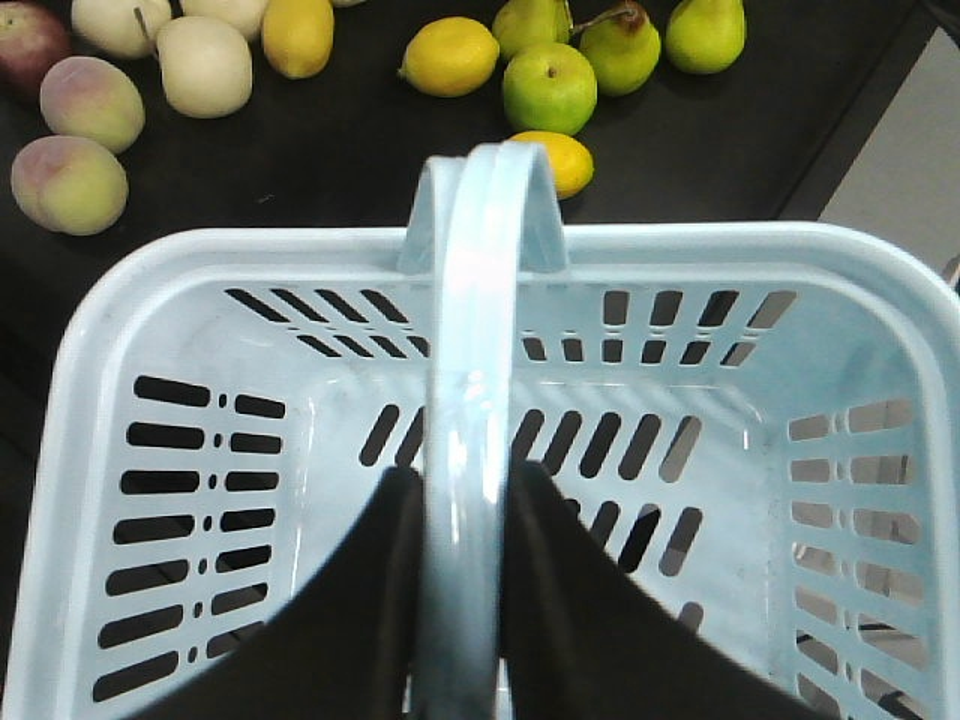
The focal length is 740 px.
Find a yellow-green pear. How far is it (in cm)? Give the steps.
Location: (705, 38)
Edges: (665, 37), (744, 37)
Apparent size = 744 - 665 = 79 px
Real size ≈ 6.7 cm
Distance from the camera = focal length * real size / apparent size = 740 * 6.7 / 79 = 62.8 cm
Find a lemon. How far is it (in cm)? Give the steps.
Location: (452, 56)
Edges: (409, 43), (492, 70)
Apparent size = sqrt((492 - 409)^2 + (70 - 43)^2) = 87 px
Real size ≈ 7.4 cm
Distance from the camera = focal length * real size / apparent size = 740 * 7.4 / 87 = 62.9 cm
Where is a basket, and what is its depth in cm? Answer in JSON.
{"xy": [731, 390], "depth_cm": 32.6}
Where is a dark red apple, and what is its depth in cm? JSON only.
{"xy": [35, 38], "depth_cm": 61.1}
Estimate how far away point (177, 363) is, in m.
0.265
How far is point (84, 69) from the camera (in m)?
0.598
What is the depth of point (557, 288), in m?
0.242
